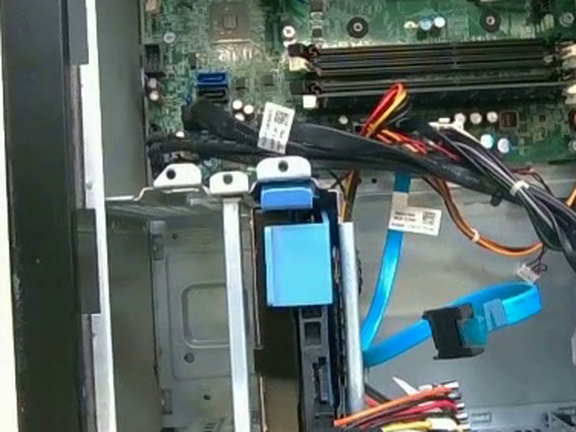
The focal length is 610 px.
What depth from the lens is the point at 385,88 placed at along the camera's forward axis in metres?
0.331

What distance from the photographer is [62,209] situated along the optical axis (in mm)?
180

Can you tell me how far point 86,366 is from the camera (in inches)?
7.17

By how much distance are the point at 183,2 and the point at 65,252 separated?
0.681ft

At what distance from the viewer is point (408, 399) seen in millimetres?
199

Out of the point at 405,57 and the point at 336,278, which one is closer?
the point at 336,278

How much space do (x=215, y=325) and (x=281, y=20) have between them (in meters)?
0.176

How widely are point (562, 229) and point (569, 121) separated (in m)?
0.096

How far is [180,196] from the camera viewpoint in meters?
0.218

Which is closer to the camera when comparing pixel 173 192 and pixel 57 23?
pixel 57 23

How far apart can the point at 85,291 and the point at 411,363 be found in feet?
0.723

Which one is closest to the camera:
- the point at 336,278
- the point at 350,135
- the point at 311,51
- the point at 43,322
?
the point at 43,322

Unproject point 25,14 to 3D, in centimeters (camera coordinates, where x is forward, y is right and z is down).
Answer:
(18.2, -7.8, -6.0)

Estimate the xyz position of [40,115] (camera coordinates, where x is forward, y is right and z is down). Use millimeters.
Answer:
(181, -73, -30)

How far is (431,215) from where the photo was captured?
292 millimetres

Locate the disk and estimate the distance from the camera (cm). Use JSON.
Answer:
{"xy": [297, 264], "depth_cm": 19.5}

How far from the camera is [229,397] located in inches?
13.60

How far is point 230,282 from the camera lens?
198mm

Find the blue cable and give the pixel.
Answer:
(463,316)
